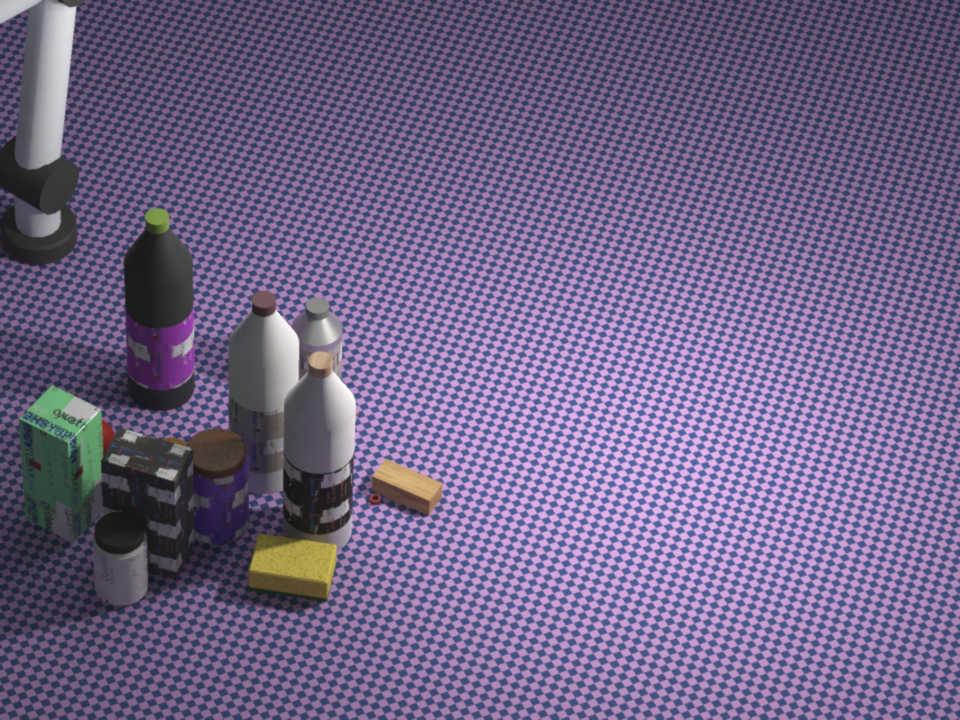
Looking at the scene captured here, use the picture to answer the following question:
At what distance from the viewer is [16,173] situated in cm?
470.3

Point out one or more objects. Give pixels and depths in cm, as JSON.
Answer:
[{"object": "jar", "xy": [120, 558], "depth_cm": 431.1}]

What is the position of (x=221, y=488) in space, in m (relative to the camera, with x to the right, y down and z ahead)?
(-0.322, 0.160, 4.377)

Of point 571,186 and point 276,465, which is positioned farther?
point 571,186

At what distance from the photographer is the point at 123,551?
430.5 cm

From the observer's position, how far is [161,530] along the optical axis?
435.3 cm

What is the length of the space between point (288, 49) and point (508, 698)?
123.2cm

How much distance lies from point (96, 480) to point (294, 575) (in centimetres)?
28.3

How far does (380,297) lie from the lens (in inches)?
188.17

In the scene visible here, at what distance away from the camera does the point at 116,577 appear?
14.222 feet

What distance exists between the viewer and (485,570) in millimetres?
4450

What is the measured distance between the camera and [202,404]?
4.63 m

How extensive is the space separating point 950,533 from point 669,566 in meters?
0.37

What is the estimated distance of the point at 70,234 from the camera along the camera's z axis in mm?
4788

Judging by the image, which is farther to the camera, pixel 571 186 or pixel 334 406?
pixel 571 186

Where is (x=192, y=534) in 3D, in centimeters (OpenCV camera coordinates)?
(-36.2, 22.0, 442.7)

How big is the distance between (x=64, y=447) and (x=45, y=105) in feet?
1.78

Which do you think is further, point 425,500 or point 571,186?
point 571,186
